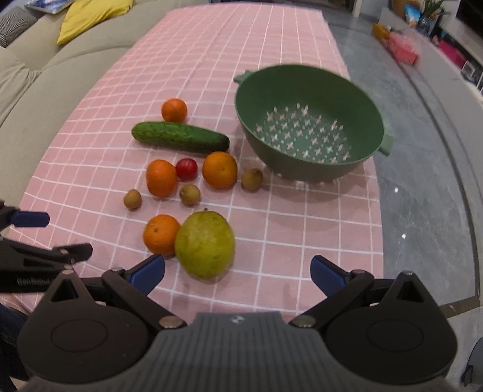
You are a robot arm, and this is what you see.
Operator: Of the large green pear and the cucumber, which lies nearer to the camera?
(A) the cucumber (B) the large green pear
Robot: B
Operator: Ignore everything else; how wide is the cucumber?
(A) 1.0 inches (B) 0.6 inches (C) 1.5 inches (D) 2.3 inches
Robot: C
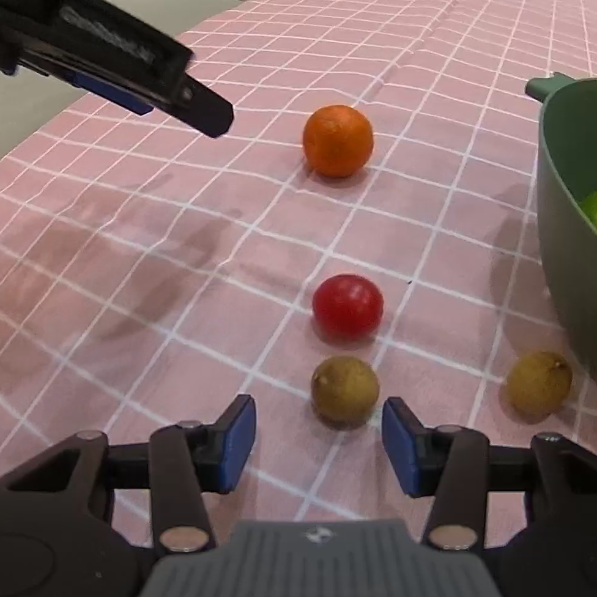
Operator: Of the small brown fruit and the orange, which lies nearer to the camera?
(A) the orange (B) the small brown fruit
Robot: B
Operator: Ignore everything else; how wide is the orange?
(A) 0.9 inches (B) 3.0 inches (C) 1.6 inches (D) 5.5 inches
Robot: C
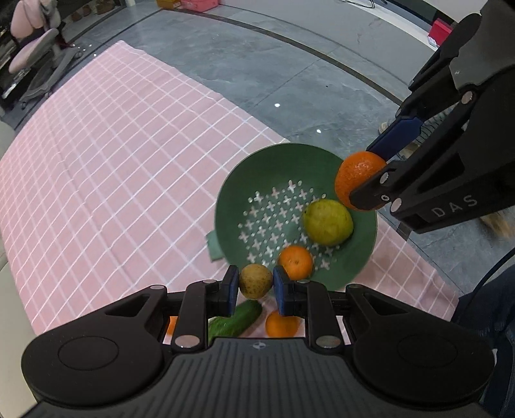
Operator: Of the speckled brownish fruit at pixel (255, 281) and the smooth yellow-green fruit at pixel (328, 222), which lies nearer to the camera?
(A) the smooth yellow-green fruit (B) the speckled brownish fruit
Robot: B
Operator: Ignore everything else; how wide is the smooth yellow-green fruit at pixel (328, 222)?
(A) 4.0 inches (B) 2.5 inches
Robot: B
